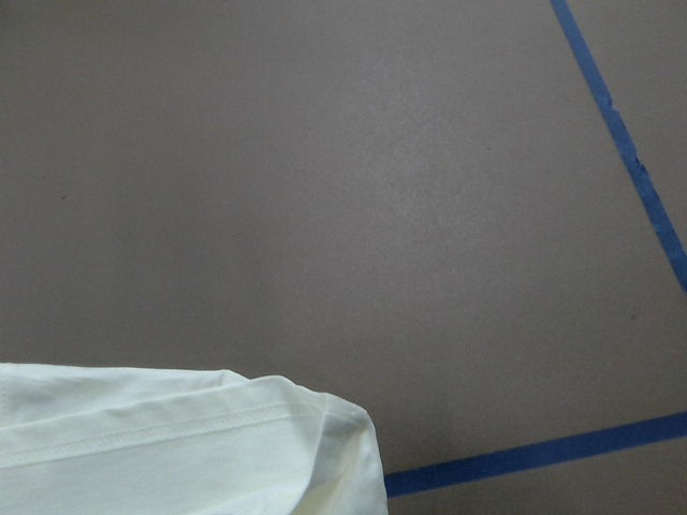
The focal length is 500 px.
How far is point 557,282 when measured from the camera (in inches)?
10.07

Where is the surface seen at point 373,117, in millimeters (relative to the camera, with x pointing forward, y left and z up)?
(301, -17, 84)

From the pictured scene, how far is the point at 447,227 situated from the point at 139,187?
0.181m

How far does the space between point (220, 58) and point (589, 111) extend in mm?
233

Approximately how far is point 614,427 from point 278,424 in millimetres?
156

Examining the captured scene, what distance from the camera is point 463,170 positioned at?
0.284m

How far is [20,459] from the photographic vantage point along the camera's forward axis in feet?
0.778

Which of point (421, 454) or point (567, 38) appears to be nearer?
point (421, 454)

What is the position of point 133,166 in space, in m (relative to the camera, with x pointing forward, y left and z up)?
(0.299, 0.127, 0.054)

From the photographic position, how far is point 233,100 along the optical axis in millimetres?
313

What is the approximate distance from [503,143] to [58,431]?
0.922 ft

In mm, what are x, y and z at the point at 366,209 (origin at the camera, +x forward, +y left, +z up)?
(279, -12, 26)

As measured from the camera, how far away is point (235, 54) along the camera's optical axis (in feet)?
1.071

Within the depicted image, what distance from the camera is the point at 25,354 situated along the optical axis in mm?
260

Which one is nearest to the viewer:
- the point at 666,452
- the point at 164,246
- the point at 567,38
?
the point at 666,452

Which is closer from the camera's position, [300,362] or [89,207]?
[300,362]

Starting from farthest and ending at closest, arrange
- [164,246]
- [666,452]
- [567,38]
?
[567,38], [164,246], [666,452]

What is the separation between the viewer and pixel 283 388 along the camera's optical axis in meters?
0.242

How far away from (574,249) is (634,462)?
105 millimetres

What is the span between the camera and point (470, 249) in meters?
0.266

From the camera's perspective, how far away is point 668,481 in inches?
8.62

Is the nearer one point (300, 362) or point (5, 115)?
point (300, 362)

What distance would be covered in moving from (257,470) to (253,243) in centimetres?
11.6
